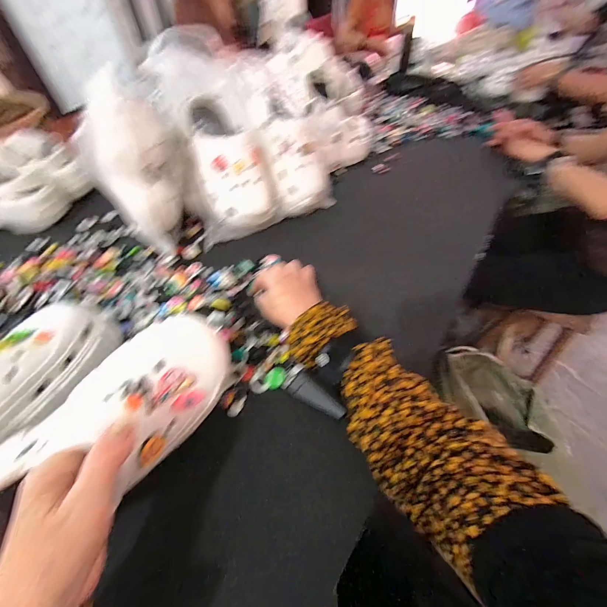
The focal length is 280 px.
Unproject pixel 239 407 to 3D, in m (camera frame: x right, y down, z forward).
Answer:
(-0.076, 0.125, 0.334)

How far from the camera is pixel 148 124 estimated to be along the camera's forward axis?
1.356 ft

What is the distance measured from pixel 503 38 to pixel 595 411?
2.050 metres

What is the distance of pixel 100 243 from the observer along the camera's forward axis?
1.734ft

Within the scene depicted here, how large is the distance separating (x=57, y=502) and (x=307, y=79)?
37.05 inches

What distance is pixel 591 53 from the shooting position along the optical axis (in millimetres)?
1253

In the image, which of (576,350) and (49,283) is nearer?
(49,283)

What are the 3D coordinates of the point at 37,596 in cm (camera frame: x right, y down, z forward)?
(-14.2, 15.7, 14.9)

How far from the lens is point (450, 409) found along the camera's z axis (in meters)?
0.273

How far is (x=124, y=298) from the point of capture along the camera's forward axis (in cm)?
43.9

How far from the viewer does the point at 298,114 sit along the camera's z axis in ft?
1.801

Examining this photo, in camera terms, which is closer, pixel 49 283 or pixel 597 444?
pixel 49 283

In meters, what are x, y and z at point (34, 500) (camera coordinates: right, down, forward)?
(-0.163, 0.119, 0.168)

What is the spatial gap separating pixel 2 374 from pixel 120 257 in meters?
0.293

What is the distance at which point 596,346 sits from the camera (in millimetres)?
1224

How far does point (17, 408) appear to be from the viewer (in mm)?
273

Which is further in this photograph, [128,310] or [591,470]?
[591,470]

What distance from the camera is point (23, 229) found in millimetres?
561

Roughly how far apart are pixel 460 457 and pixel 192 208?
540 millimetres

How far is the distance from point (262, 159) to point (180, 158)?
0.470 feet

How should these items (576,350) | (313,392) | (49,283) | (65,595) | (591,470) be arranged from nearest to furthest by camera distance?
1. (65,595)
2. (313,392)
3. (49,283)
4. (591,470)
5. (576,350)

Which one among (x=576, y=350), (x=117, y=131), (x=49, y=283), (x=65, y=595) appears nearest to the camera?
(x=65, y=595)

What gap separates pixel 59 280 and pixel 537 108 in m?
1.540
